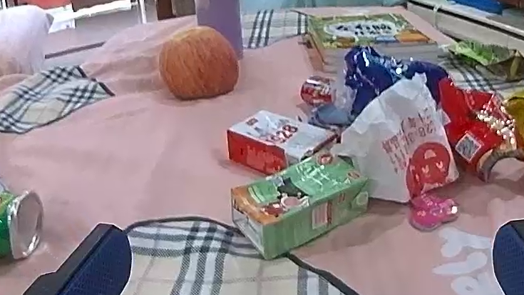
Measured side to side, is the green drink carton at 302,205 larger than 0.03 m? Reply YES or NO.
YES

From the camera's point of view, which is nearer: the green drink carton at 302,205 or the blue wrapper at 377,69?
green drink carton

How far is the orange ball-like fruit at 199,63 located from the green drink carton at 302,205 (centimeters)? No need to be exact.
26

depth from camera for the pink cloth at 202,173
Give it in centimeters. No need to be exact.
36

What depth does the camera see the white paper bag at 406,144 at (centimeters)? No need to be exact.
30

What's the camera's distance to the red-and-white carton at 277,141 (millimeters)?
359

